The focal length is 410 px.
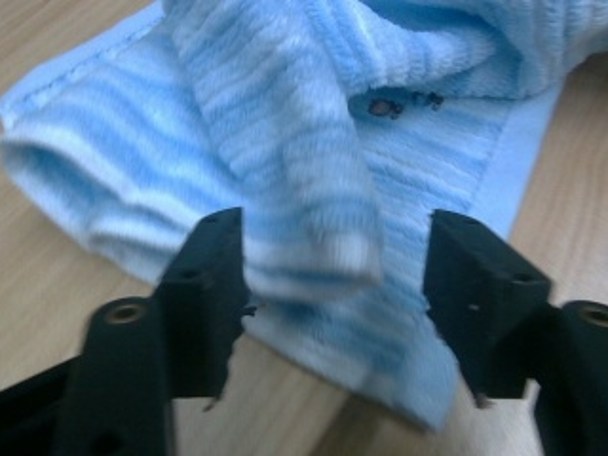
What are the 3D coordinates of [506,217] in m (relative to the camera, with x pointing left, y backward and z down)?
(-0.066, -0.135, -0.003)

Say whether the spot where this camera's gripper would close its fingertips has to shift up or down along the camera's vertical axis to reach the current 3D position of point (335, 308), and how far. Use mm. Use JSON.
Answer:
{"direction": "down", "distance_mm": 22}

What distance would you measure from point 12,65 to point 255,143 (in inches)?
5.91

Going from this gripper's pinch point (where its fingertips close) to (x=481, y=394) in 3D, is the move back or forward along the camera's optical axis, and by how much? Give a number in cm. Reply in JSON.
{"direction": "back", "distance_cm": 3.4}

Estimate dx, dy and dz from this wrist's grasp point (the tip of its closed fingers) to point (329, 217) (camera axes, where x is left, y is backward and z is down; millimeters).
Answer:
(1, -3, -5)

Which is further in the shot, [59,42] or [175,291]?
[59,42]

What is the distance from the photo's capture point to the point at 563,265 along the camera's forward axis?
4.99 inches

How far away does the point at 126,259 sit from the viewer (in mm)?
139

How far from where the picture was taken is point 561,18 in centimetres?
12.8

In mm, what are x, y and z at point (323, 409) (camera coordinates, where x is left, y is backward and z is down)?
(-5, -114, 50)

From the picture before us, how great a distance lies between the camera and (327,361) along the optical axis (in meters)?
0.119

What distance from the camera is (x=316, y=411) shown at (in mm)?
114

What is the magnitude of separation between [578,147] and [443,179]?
50mm

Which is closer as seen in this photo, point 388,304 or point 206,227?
point 206,227

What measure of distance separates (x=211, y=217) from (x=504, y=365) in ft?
0.222

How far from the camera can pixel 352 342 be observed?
120mm

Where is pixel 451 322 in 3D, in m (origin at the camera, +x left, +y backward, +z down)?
(-0.031, -0.087, 0.020)

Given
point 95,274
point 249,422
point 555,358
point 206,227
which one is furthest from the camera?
point 95,274

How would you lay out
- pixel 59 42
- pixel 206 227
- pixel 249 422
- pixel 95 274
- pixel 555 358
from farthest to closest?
pixel 59 42 > pixel 95 274 > pixel 249 422 > pixel 206 227 > pixel 555 358

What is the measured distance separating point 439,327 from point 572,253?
0.215 ft

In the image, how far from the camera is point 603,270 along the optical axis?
0.410 ft

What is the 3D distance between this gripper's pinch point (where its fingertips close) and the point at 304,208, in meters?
0.014

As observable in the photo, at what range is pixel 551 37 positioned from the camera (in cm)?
13.3

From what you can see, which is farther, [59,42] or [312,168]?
[59,42]

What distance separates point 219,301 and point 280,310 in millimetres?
52

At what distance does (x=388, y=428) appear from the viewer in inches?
4.34
